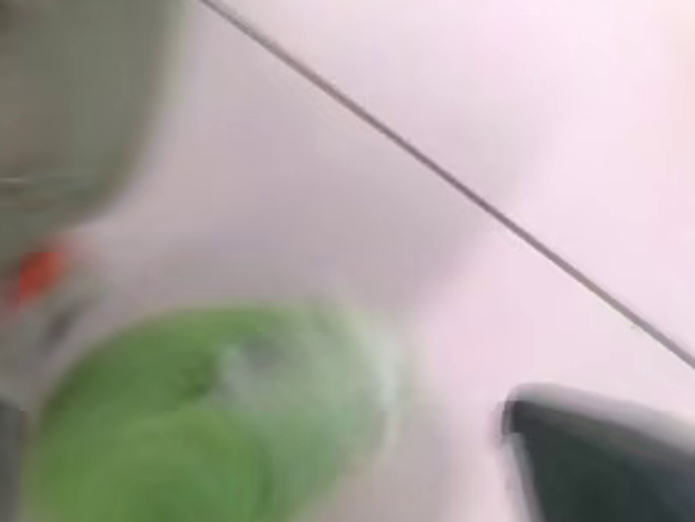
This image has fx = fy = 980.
How far does the camera sit from the surface at [619, 518]? Use centimeters. Number only.
8.3
Pick the farther one: the surface at [540, 213] or the surface at [352, 441].
surface at [540, 213]
From the camera, how far is the surface at [406, 184]? Use centimeters. Number only.
23.3
distance from the surface at [443, 248] to the surface at [406, 184]? Use centimeters. Number only.
2.0
Let me know the depth of the surface at [349, 142]. Use centimeters. Number only.
23.6
How much distance separates the camera from the surface at [443, 248]? Use centimeters. Number only.
22.2
how far away is the surface at [473, 258] from the camera in this shot
Use centimeters. Number only.
22.4
